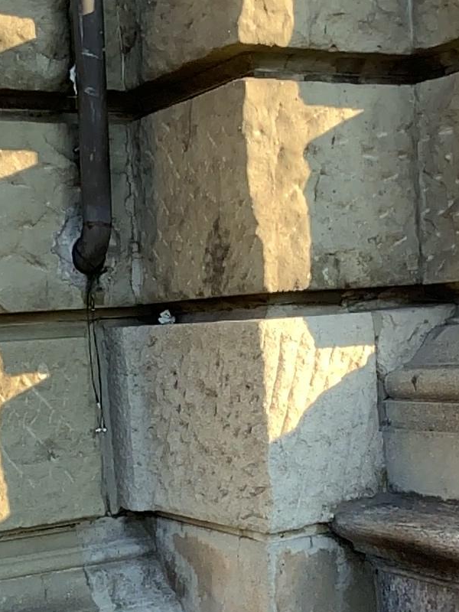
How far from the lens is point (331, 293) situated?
247cm

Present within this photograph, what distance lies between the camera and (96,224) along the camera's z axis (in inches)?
115

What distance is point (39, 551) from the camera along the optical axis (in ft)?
9.34

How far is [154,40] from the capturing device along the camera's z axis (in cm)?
291

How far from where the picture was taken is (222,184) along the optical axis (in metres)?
2.64

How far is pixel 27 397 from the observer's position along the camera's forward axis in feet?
9.24

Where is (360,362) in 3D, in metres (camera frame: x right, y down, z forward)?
(0.28, 0.12, 2.63)

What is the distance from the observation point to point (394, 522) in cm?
245

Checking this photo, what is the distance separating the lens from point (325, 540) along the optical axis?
2571mm

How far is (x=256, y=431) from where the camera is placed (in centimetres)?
259
